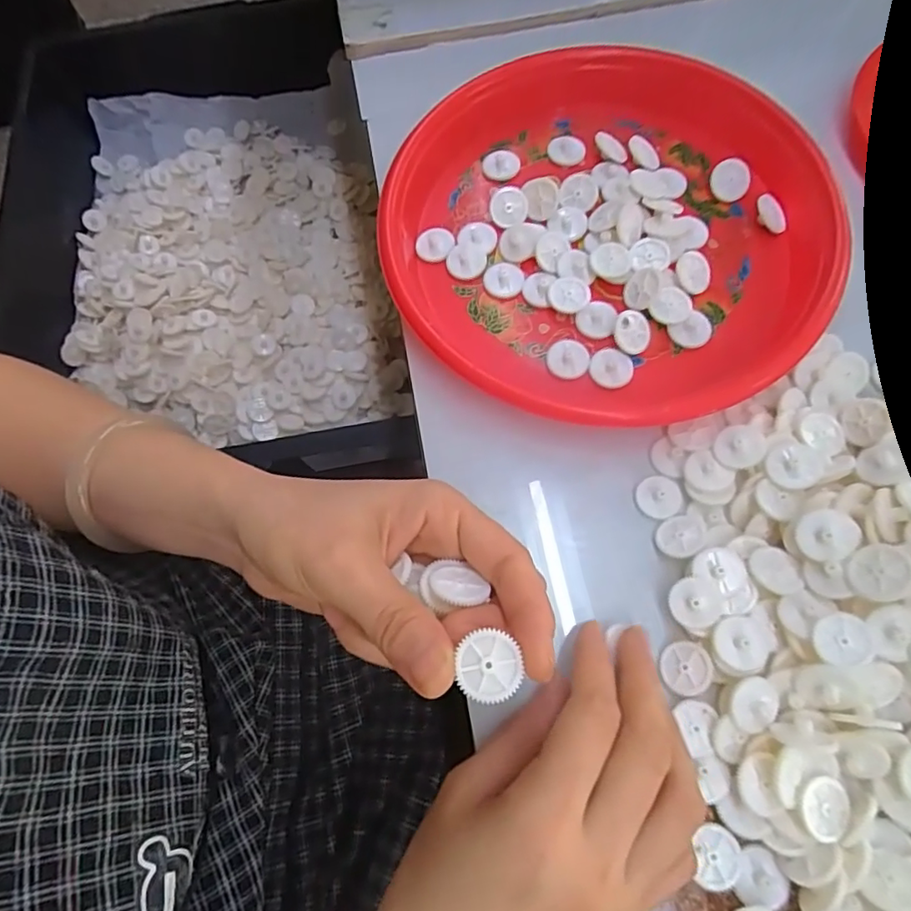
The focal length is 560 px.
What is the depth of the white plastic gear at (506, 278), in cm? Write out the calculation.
Edges: (482, 280), (524, 280)
True size ≈ 2.3 cm
Apparent size = 524 - 482 = 42 px
Depth = focal length * true size / apparent size = 560 * 2.3 / 42 = 30.7 cm
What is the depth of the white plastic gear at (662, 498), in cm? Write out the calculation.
Edges: (634, 498), (684, 498)
True size ≈ 2.4 cm
Apparent size = 684 - 634 = 50 px
Depth = focal length * true size / apparent size = 560 * 2.4 / 50 = 26.9 cm
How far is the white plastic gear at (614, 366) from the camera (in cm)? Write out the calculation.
Edges: (588, 369), (634, 369)
True size ≈ 2.3 cm
Apparent size = 634 - 588 = 46 px
Depth = focal length * true size / apparent size = 560 * 2.3 / 46 = 28.0 cm
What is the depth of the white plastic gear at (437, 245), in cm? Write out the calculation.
Edges: (415, 244), (455, 244)
True size ≈ 2.3 cm
Apparent size = 455 - 415 = 40 px
Depth = focal length * true size / apparent size = 560 * 2.3 / 40 = 32.2 cm
